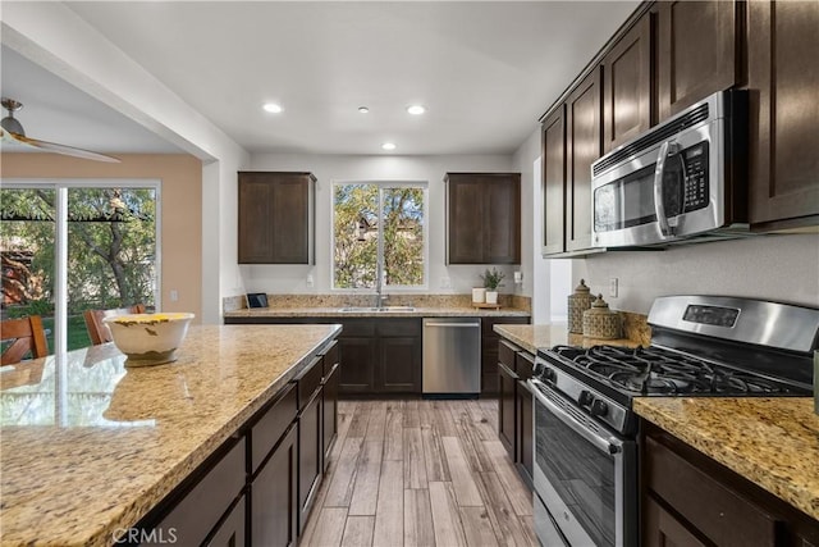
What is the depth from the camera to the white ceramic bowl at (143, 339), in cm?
147.1
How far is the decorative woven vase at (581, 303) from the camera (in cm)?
252.1
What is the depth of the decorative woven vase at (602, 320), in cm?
230.1
